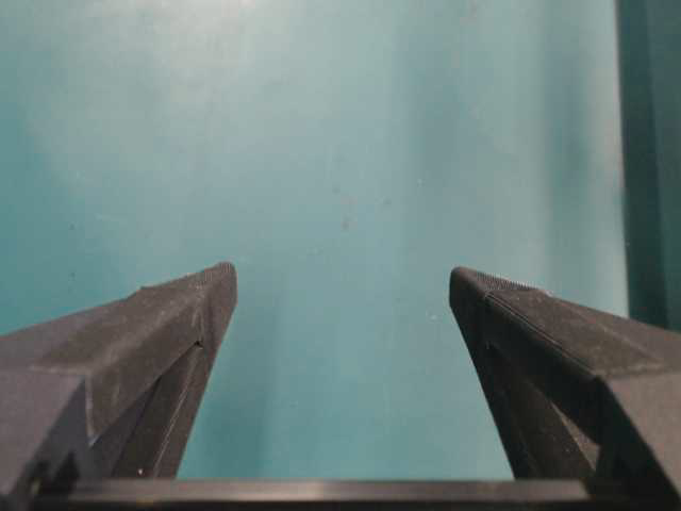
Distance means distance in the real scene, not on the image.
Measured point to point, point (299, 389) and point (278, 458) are 0.02 m apart.
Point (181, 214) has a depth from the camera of 0.24 m.
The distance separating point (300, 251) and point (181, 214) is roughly 0.04 m.
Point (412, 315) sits 0.23 m from the camera.
